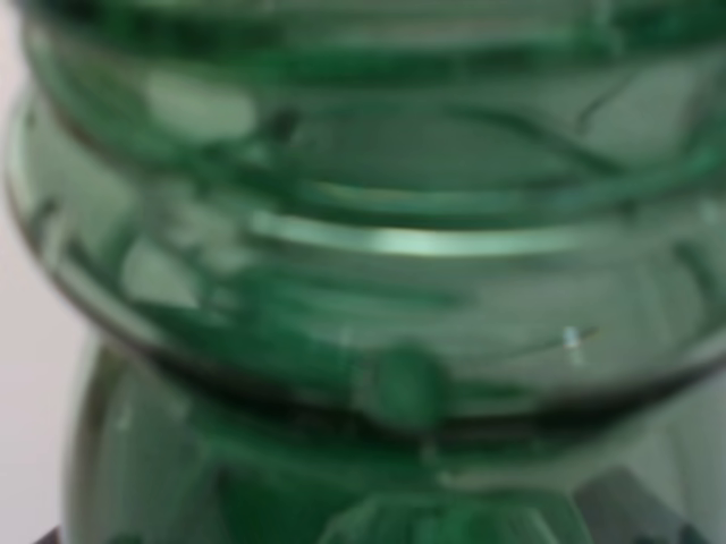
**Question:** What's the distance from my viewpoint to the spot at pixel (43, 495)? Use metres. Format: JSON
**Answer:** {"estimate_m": 0.236}

